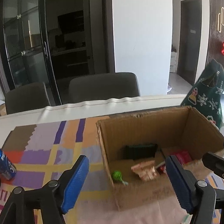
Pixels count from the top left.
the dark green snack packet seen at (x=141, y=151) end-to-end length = 87 millimeters
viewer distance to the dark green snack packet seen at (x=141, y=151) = 329 millimeters
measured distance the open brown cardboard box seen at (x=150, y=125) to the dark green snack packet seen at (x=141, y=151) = 76 millimeters
